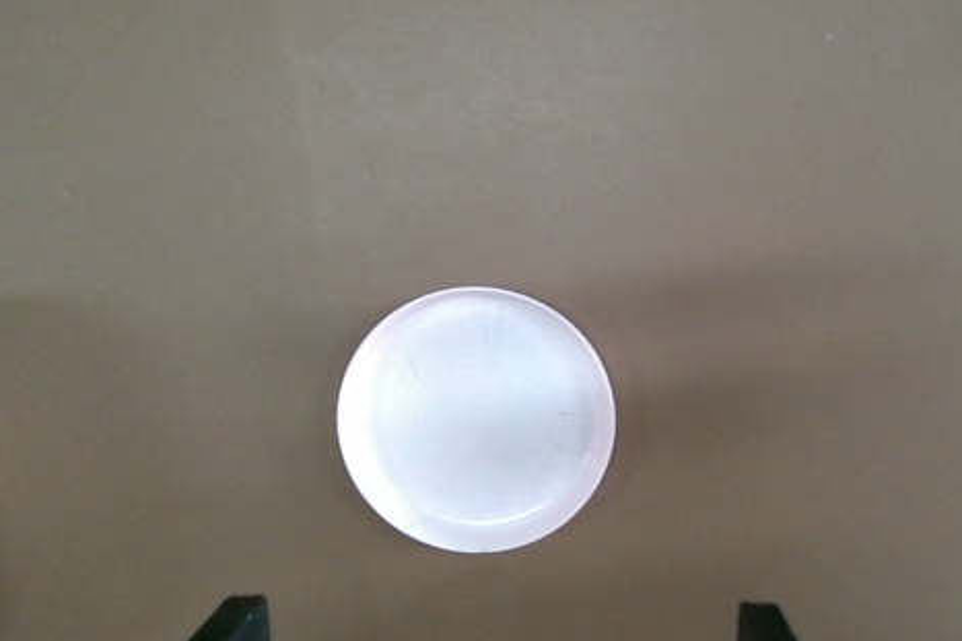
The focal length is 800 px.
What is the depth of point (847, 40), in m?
0.516
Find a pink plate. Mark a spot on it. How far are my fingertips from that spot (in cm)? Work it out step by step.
Where the fingertips would meet: at (510, 621), depth ≈ 16.4 cm
Pink plate: at (476, 415), depth ≈ 55.0 cm
Forward = object depth - fingertip depth = 55.0 - 16.4 = 38.6 cm
Right of the fingertips ≈ -4.9 cm
Down from the fingertips ≈ -0.2 cm
Distance = √(forward² + right² + down²) = √(38.6² + (-4.9)² + (-0.2)²) = 38.9 cm
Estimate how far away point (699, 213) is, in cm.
53.2
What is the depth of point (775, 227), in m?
0.536
